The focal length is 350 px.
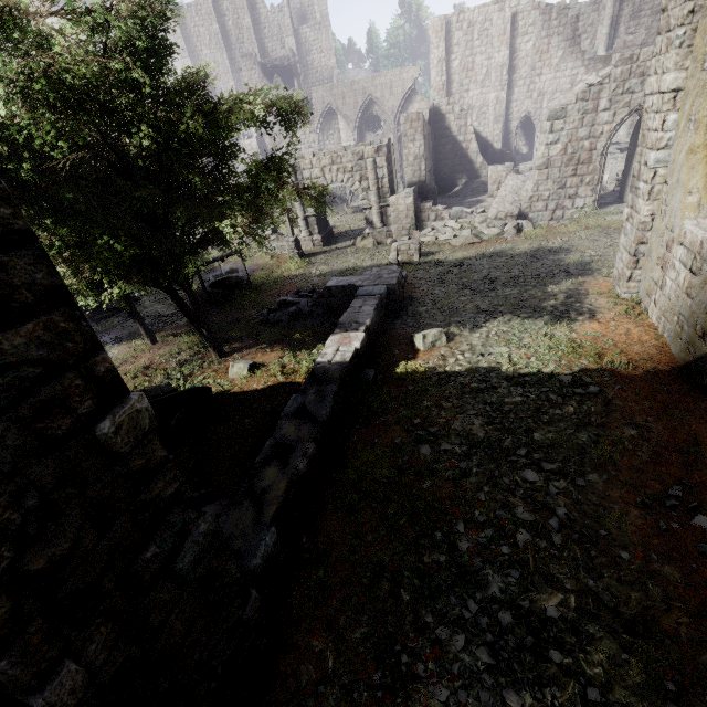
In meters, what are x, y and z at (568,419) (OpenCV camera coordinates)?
(3.86, 1.18, 6.35)

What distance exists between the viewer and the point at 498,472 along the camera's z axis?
18.4 ft

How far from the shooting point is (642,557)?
13.8ft

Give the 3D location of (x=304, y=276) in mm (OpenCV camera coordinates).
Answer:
(-2410, -3763, 17328)

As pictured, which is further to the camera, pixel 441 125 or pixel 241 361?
pixel 441 125

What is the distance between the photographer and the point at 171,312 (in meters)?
15.4

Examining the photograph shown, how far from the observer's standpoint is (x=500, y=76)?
29.9 meters

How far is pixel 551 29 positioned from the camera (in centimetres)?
2775

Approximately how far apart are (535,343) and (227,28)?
197 feet

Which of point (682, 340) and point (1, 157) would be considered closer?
point (1, 157)

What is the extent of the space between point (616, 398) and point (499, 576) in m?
4.30

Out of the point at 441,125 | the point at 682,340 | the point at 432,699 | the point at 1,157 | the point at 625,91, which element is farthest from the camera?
the point at 441,125

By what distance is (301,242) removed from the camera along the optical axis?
21500 millimetres

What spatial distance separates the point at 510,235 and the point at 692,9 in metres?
10.00

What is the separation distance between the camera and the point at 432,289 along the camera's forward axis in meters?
12.8

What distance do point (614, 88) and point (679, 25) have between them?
9367 millimetres

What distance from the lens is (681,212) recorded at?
7418 mm

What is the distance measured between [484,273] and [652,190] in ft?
17.9

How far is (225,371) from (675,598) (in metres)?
9.56

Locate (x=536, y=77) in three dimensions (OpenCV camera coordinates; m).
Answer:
(15.27, -23.03, 29.53)

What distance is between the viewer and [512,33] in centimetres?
2853

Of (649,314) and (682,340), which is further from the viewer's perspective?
(649,314)

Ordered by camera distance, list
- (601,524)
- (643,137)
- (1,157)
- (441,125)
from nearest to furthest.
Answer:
(601,524)
(1,157)
(643,137)
(441,125)
